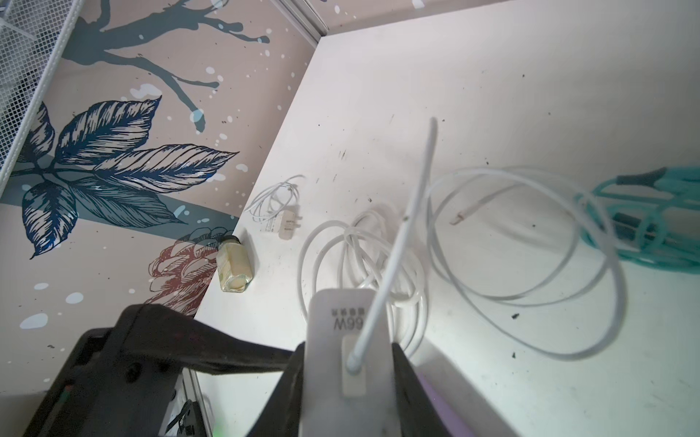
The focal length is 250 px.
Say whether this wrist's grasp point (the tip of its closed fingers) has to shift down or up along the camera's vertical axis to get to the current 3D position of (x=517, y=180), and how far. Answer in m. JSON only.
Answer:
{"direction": "up", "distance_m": 0.081}

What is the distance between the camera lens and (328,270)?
34.4 centimetres

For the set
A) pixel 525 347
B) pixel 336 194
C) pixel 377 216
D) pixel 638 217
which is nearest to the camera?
pixel 638 217

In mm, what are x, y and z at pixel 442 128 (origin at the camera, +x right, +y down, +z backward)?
(111, -96, -289)

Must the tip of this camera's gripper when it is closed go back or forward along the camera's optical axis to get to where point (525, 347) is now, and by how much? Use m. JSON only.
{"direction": "forward", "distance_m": 0.096}

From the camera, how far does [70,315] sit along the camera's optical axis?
18.92 inches

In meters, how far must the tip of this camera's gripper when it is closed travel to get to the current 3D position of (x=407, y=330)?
0.176

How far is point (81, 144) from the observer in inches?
16.23

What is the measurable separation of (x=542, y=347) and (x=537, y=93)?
211 mm

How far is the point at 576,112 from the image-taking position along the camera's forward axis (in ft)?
0.690

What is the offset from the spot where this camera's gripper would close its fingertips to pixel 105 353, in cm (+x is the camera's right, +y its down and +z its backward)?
(-10.7, 0.6, -1.2)

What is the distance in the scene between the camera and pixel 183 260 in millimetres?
579

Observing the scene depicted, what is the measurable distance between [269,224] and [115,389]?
37.4 centimetres

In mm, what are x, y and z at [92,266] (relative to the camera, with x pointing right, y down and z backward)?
(-498, 91, -476)

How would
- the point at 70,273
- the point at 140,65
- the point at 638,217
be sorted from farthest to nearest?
the point at 70,273 > the point at 140,65 > the point at 638,217

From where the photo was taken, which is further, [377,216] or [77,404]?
[377,216]

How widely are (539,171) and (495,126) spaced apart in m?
0.063

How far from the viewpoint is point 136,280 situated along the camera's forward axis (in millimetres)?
532

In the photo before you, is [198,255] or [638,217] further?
[198,255]

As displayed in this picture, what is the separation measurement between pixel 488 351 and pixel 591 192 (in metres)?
0.138

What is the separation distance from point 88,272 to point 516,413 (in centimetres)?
69.8

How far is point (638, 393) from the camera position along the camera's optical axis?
0.152m

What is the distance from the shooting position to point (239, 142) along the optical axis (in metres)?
0.568

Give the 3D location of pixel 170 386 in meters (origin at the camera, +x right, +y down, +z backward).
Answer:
(-0.091, 0.082, -0.126)

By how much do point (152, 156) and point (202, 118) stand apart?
118 millimetres

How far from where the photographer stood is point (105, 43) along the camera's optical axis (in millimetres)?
391

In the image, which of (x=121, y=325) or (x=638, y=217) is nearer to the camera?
(x=121, y=325)
